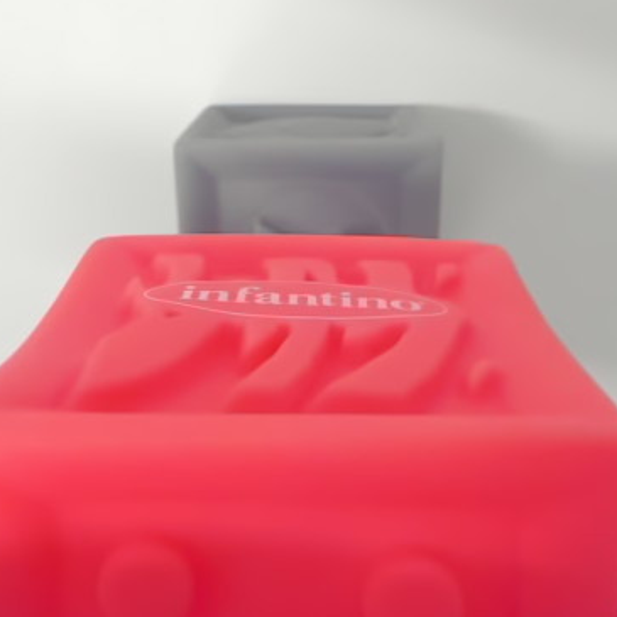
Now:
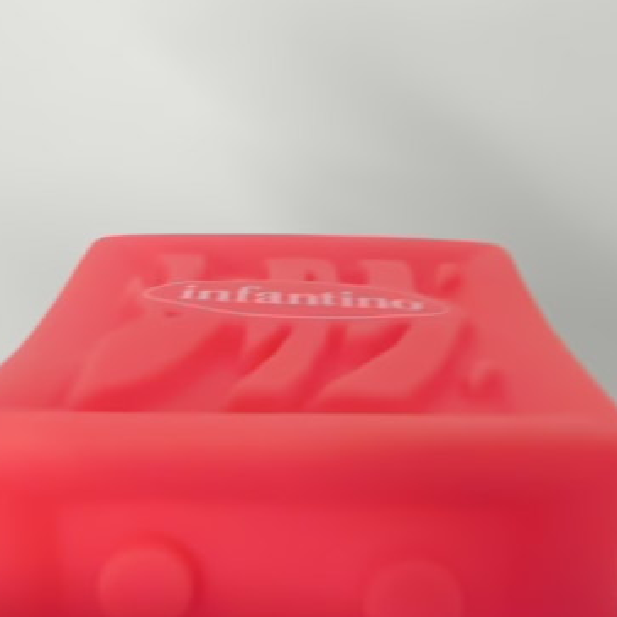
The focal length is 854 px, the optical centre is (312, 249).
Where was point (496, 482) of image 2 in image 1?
moved
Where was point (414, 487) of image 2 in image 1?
moved
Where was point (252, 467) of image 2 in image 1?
moved
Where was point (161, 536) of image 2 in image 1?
moved
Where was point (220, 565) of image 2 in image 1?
moved
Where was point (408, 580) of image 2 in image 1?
moved
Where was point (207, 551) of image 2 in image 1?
moved
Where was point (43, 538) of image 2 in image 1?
moved
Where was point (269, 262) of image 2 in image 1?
moved
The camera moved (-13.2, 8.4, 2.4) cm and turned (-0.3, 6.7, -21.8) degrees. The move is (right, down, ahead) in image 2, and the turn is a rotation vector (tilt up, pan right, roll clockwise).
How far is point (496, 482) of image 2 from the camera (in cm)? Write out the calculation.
Match in image 1: it moved, so can't triangulate
Estimated depth ≈ 7.0 cm
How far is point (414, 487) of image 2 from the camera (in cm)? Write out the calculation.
Match in image 1: it moved, so can't triangulate
Estimated depth ≈ 7.0 cm
